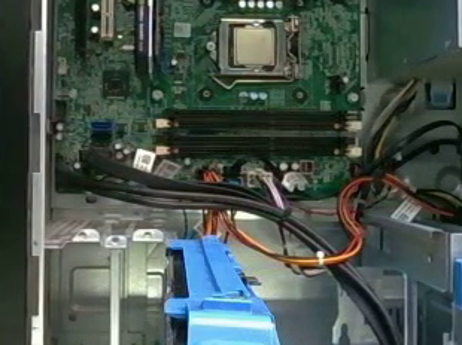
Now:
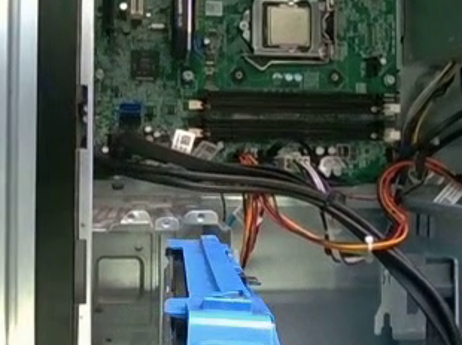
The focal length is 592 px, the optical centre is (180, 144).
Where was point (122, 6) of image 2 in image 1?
[94, 29]
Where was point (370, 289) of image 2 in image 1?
[333, 299]
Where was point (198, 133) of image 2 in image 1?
[165, 150]
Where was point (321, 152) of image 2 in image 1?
[284, 168]
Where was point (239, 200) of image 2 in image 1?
[200, 215]
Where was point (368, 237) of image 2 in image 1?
[320, 252]
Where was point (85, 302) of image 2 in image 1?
[38, 314]
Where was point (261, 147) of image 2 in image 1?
[227, 164]
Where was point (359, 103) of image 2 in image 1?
[323, 120]
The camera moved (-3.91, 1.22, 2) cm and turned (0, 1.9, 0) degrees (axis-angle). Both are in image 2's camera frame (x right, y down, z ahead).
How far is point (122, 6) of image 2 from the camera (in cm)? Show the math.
Match in image 1: (94, 29)
Lens distortion: small
With the camera's turn undone = (94, 29) rotated by (0, -1.9, 0) degrees = (74, 28)
Shift in x = 74 − 122 = -48 px
Pixels from centre = 74 − 180 = -106 px
Depth = (focal length × move right − pixels from centre × move ahead) / shift = (592 × (-3.91) − (-106) × 2) / (-48) = (-2314.72 − (-212)) / (-48) = -2102.72 / (-48) = 43.8 cm
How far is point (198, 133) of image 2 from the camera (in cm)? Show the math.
Match in image 1: (165, 150)
Lens distortion: small
With the camera's turn undone = (165, 150) rotated by (0, -1.9, 0) degrees = (145, 150)
Shift in x = 145 − 198 = -53 px
Pixels from centre = 145 − 180 = -35 px
Depth = (focal length × move right − pixels from centre × move ahead) / shift = (592 × (-3.91) − (-35) × 2) / (-53) = (-2314.72 − (-70)) / (-53) = -2244.72 / (-53) = 42.4 cm
